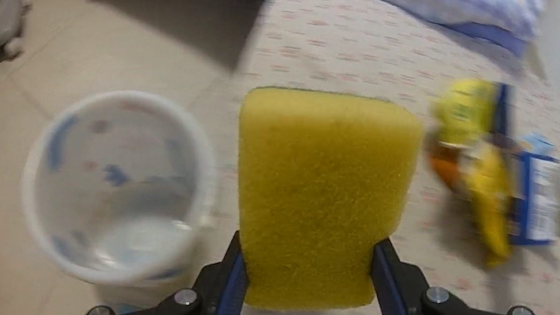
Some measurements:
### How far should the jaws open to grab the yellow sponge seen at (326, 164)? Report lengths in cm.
Maybe 5.5 centimeters.

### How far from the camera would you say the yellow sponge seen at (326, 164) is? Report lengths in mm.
About 90 millimeters.

